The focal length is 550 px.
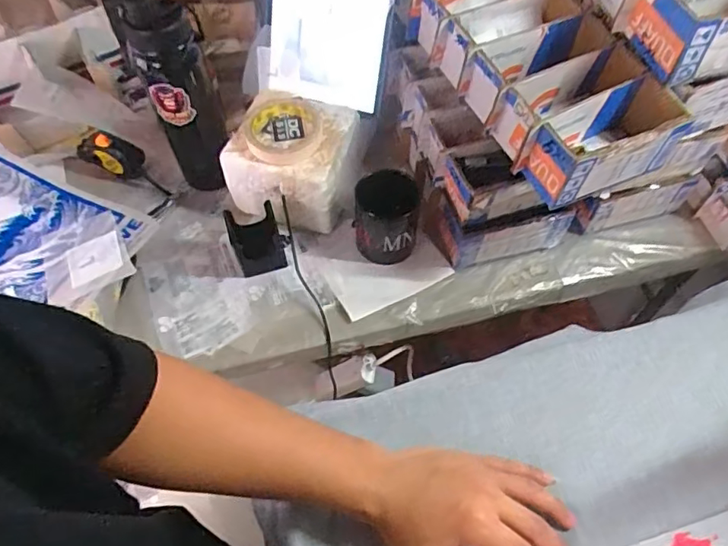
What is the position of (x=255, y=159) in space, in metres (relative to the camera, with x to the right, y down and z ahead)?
(-0.131, -0.137, 0.675)

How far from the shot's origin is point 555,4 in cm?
67.0

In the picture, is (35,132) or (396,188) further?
(35,132)

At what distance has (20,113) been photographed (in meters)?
0.742

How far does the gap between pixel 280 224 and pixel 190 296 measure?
0.151m

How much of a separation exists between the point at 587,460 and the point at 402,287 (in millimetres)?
309

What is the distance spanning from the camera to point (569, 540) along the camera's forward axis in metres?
0.430

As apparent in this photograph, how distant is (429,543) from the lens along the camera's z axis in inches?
15.53

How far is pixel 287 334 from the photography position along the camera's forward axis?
0.671 m

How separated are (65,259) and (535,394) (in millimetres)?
527

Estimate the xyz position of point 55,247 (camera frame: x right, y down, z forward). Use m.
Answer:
(-0.355, -0.029, 0.657)

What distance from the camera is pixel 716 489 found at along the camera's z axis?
450mm

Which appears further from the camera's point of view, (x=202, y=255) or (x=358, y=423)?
(x=202, y=255)

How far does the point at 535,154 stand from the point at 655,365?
0.235 m

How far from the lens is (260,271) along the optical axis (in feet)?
2.367

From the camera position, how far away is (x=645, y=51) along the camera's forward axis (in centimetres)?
58.3

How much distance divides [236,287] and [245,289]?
12 millimetres

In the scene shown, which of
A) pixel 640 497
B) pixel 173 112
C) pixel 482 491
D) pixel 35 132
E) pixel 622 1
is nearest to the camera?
pixel 482 491

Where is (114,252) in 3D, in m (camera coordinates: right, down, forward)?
(-0.276, -0.022, 0.627)

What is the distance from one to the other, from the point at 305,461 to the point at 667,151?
1.578 ft

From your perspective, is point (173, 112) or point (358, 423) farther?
point (173, 112)

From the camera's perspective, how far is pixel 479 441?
0.475 metres

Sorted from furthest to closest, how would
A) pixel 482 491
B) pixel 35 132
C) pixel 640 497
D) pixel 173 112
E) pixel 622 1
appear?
1. pixel 35 132
2. pixel 173 112
3. pixel 622 1
4. pixel 640 497
5. pixel 482 491
